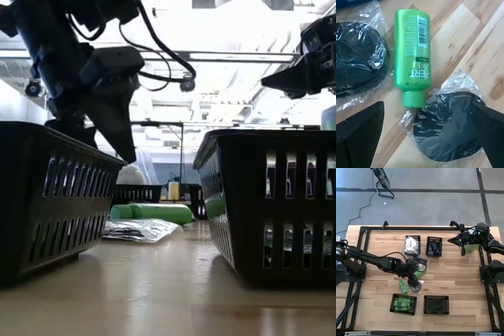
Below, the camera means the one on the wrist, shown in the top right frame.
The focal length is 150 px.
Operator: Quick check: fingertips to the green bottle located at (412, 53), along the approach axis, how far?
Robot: 4.9 centimetres.
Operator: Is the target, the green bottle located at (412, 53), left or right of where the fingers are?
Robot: Left.
